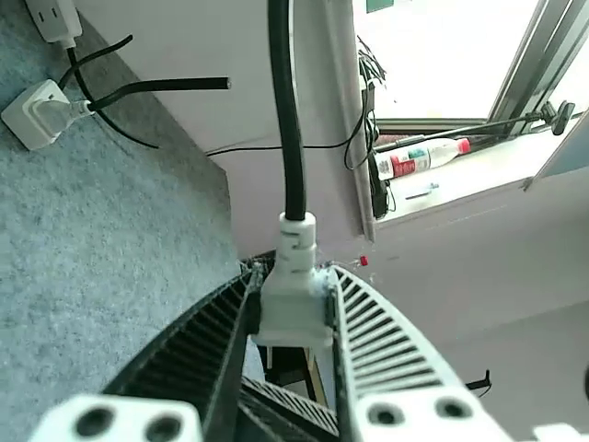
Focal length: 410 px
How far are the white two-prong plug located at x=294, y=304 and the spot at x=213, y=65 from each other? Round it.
I get 0.44 m.

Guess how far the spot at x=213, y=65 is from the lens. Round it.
About 0.50 m from the camera.

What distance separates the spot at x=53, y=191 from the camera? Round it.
It's about 0.32 m away.

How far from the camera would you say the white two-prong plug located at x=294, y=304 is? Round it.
Roughly 0.13 m.

